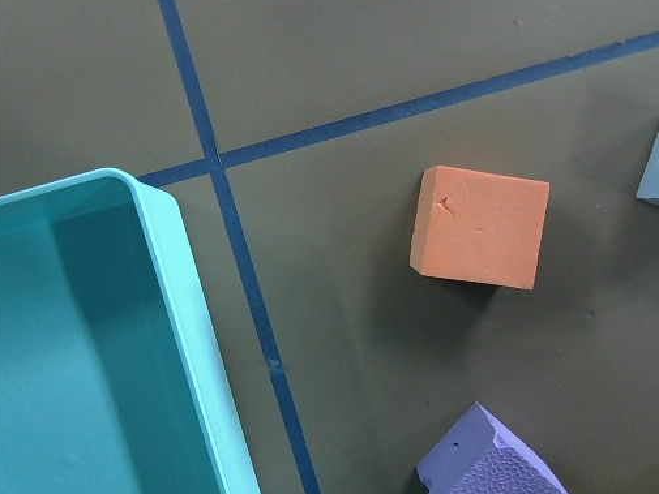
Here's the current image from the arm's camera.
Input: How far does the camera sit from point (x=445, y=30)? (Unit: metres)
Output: 0.375 m
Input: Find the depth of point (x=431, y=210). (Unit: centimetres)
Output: 32.8 cm
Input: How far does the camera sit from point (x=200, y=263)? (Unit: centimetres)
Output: 38.6 cm
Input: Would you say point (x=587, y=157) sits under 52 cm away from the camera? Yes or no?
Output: Yes
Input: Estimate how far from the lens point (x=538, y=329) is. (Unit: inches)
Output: 15.4 in
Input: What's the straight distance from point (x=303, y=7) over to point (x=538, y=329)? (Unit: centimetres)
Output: 25.3 cm
